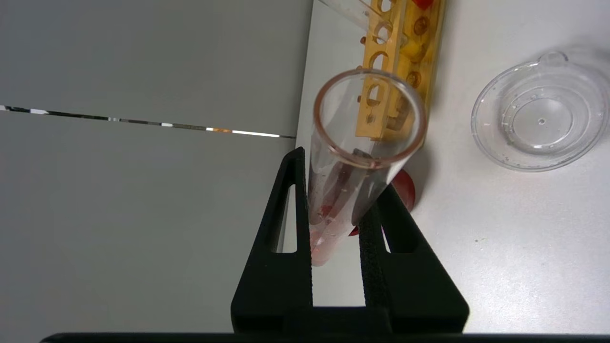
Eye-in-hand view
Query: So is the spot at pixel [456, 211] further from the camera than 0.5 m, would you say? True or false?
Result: False
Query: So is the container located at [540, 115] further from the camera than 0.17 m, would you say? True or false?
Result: True
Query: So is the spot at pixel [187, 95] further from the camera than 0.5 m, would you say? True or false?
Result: False
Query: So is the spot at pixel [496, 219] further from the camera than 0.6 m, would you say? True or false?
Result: False
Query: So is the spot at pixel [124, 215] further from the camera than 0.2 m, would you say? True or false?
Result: True
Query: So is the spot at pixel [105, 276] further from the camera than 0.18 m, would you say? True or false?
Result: True
